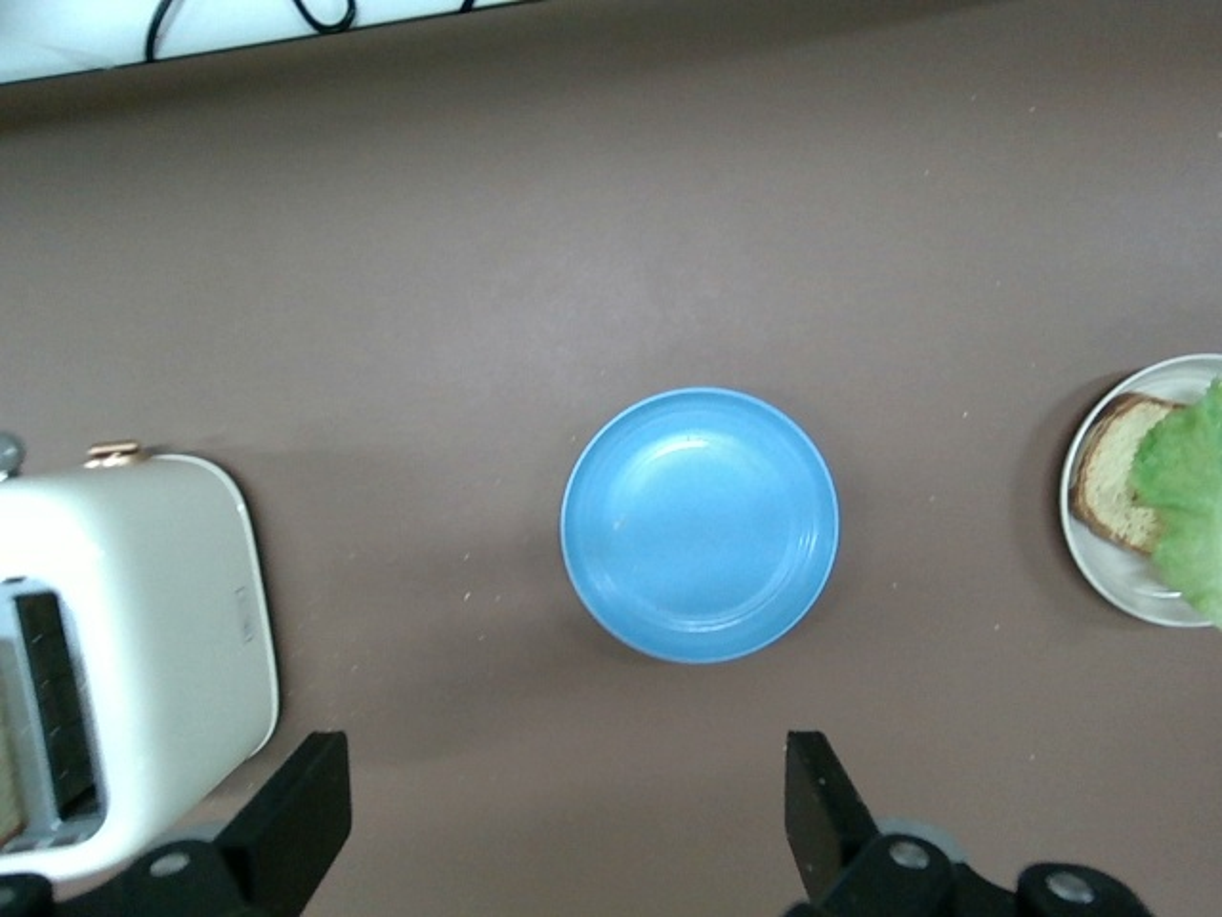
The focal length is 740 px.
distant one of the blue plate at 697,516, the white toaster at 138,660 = blue plate
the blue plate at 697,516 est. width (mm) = 198
